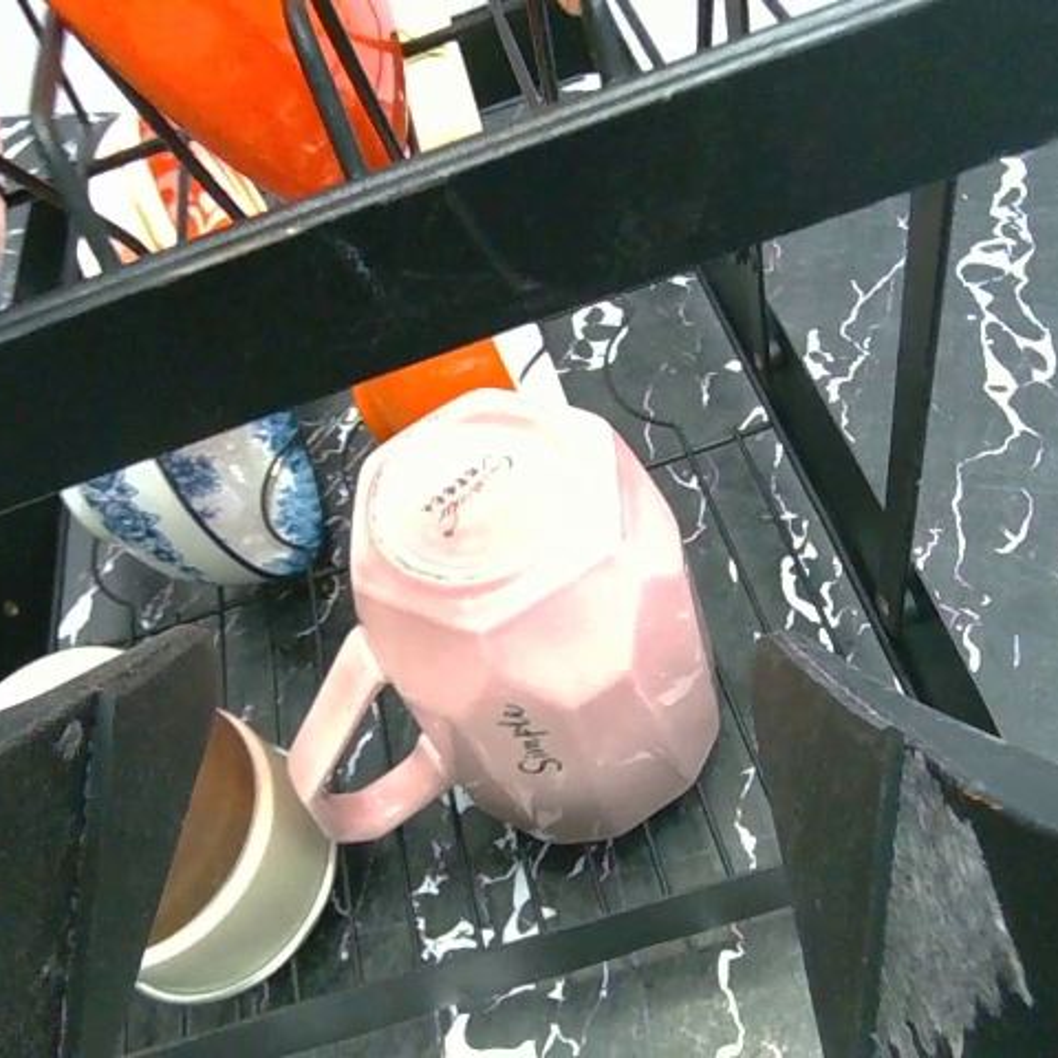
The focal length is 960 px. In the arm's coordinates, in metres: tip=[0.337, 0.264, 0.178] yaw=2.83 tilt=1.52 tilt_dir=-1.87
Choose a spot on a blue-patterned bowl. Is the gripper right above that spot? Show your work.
Blue-patterned bowl: pixel (232, 486)
Where the gripper would land: (643, 924)
Gap right in the picture ≈ -0.144 m
Gap up in the picture ≈ 0.168 m
Picture right, in the arm's axes = (cos(yaw), sin(yaw)) = (cos(2.83), sin(2.83)) = (-0.952, 0.307)
Picture up, in the arm's axes = (-sin(yaw), cos(yaw)) = (-0.307, -0.952)
Move = gap right × picture right + gap up × picture up = -0.144 × (-0.952, 0.307) + 0.168 × (-0.307, -0.952) = (0.086, -0.204) m
Goal = tip + move = (0.337, 0.264) + (0.086, -0.204) = (0.423, 0.060) m
Distance to move = √(0.086² + (-0.204)²) = 0.221 m
Lined up (within 0.02 m)? 0.221 ≥ 0.02, so no
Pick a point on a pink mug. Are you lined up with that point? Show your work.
Pink mug: pixel (530, 611)
Where the gripper would land: (643, 924)
Gap right in the picture ≈ 0.000 m
Gap up in the picture ≈ 0.026 m
Picture right, in the arm's axes = (cos(yaw), sin(yaw)) = (cos(2.83), sin(2.83)) = (-0.952, 0.307)
Picture up, in the arm's axes = (-sin(yaw), cos(yaw)) = (-0.307, -0.952)
Move = gap right × picture right + gap up × picture up = 0.000 × (-0.952, 0.307) + 0.026 × (-0.307, -0.952) = (-0.008, -0.025) m
Goal = tip + move = (0.337, 0.264) + (-0.008, -0.025) = (0.329, 0.239) m
Distance to move = √((-0.008)² + (-0.025)²) = 0.026 m
Lined up (within 0.02 m)? 0.026 ≥ 0.02, so no
